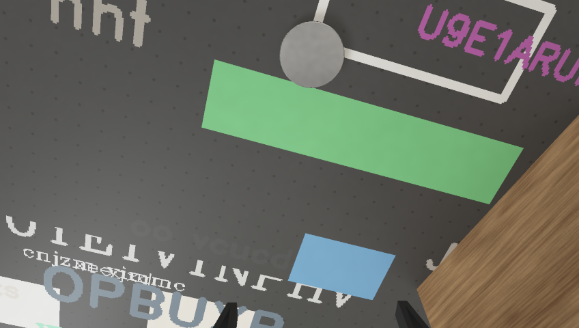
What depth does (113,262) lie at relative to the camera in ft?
0.543

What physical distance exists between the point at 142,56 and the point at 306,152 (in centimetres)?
6.5

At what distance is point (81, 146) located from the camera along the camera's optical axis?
141 millimetres

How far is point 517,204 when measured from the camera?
13.9cm

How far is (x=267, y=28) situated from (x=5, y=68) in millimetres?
91

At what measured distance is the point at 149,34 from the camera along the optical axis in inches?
4.85

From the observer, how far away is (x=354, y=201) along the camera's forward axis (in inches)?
5.88

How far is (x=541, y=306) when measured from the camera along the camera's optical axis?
113 mm

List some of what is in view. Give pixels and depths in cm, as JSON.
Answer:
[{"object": "coin", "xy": [311, 54], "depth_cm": 12.3}]

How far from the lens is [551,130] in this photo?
0.442ft

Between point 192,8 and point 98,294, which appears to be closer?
point 192,8

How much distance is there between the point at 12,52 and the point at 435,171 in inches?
6.05

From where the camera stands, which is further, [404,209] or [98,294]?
[98,294]

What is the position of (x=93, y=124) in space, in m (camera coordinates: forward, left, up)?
(0.137, 0.071, 0.014)

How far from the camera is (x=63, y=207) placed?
0.154 metres

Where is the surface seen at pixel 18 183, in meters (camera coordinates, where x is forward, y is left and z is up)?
(0.149, 0.106, -0.008)

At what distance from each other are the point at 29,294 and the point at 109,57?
0.404ft

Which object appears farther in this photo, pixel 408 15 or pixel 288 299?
pixel 288 299
